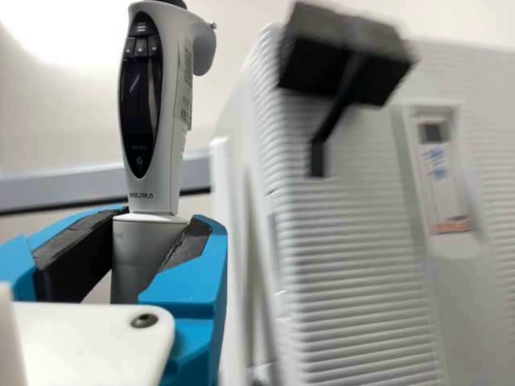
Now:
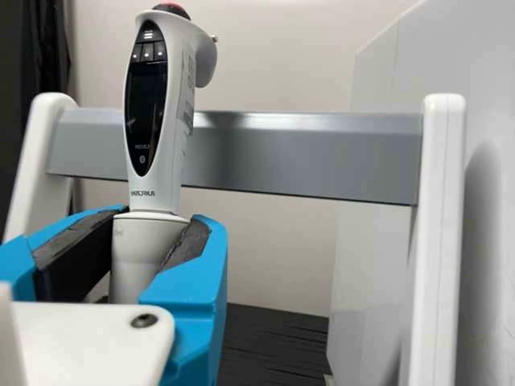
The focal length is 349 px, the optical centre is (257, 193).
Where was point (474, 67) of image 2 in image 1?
[240, 127]
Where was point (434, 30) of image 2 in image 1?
[230, 117]
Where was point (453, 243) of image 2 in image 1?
[230, 196]
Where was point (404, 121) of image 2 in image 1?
[205, 148]
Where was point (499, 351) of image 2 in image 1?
[264, 248]
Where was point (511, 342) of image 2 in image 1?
[265, 239]
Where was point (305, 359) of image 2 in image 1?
out of view
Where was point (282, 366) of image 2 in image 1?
out of view
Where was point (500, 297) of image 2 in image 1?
[260, 223]
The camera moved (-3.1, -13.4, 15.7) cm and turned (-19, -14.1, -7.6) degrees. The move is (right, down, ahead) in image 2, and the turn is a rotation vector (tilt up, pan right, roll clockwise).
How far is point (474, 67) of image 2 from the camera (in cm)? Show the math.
Same point in image 1: (240, 127)
Lens distortion: small
With the camera's turn undone = (240, 127) rotated by (19, 14.1, 7.6) degrees = (350, -5)
Shift in x = 350 − 474 = -124 px
Pixels from centre = 350 − 257 = 93 px
Depth = (focal length × move right − pixels from centre × move ahead) ÷ shift = (349 × (-3.1) − 93 × 15.7) ÷ (-124) = (-1081.9 − 1460.1) ÷ (-124) = -2542 ÷ (-124) = 20.5 cm
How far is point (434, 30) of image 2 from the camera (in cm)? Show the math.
Same point in image 1: (230, 117)
Lens distortion: small
With the camera's turn undone = (230, 117) rotated by (19, 14.1, 7.6) degrees = (340, -19)
Shift in x = 340 − 434 = -94 px
Pixels from centre = 340 − 257 = 83 px
Depth = (focal length × move right − pixels from centre × move ahead) ÷ shift = (349 × (-3.1) − 83 × 15.7) ÷ (-94) = (-1081.9 − 1303.1) ÷ (-94) = -2385 ÷ (-94) = 25.4 cm
